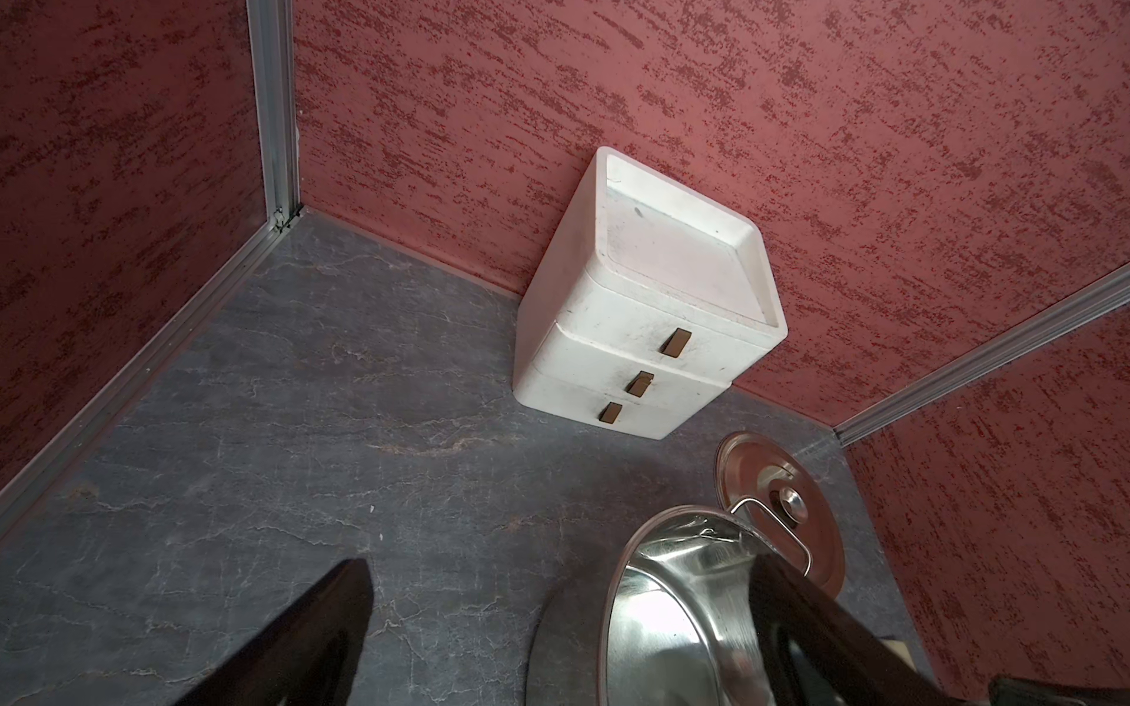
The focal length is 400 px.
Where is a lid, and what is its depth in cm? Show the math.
Position in the image: (767, 486)
Opposite edges: (718, 450), (844, 554)
Apparent size = √((844 - 718)² + (554 - 450)²) = 163 px
Real size ≈ 26.3 cm
Depth = focal length × real size / apparent size = 400 × 26.3 / 163 = 64.5 cm
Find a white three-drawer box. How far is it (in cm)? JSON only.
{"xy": [649, 312], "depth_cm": 43.7}
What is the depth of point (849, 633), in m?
0.068
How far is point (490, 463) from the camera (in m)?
0.498
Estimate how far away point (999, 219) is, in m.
0.556
